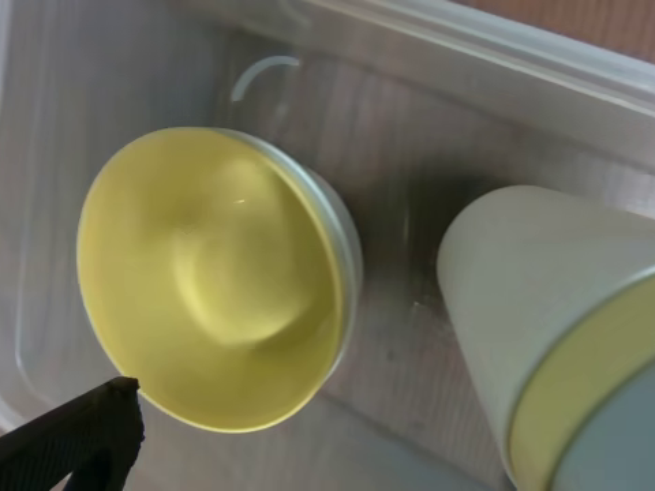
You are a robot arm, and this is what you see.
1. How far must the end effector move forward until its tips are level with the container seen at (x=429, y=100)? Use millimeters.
123 mm along the approach axis.
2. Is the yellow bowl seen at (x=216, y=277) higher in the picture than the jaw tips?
Yes.
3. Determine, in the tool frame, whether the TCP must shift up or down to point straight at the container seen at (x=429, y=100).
It's up.
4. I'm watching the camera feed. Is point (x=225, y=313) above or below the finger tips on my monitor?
Point (x=225, y=313) appears above the finger tips in the photo.
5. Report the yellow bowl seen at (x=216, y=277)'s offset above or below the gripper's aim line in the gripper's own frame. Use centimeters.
The gripper should go 4.1 cm down.
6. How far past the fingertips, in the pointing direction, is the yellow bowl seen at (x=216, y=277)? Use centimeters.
Approx. 12.3 cm.
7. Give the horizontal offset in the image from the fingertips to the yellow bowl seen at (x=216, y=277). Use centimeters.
Looks like 6.5 cm left.
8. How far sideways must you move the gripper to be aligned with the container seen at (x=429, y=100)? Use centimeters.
3.6 cm right.
